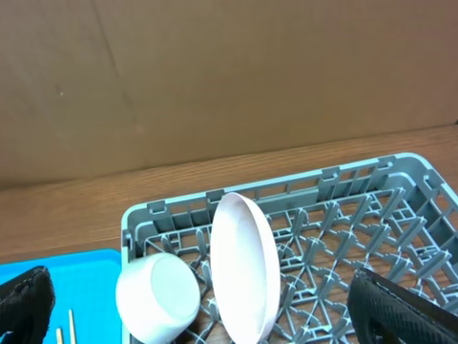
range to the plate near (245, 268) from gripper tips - 13.2 in
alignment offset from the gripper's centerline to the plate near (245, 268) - right: 2.3 in and down: 8.5 in
